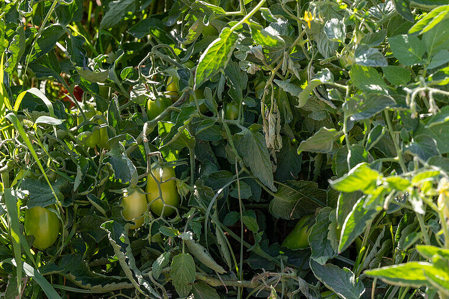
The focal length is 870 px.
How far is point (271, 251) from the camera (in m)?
1.27
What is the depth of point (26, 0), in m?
1.26
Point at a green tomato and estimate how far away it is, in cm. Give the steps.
Pixel: (166, 190)
Edges: (160, 167), (164, 216)
Size in the image = √((164 − 160)² + (216 − 167)²) = 49 px
Real size ≈ 6.8 cm
Depth = focal length × real size ÷ size in the image = 870 × 6.8 ÷ 49 = 120.7 cm
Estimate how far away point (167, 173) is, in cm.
120.6
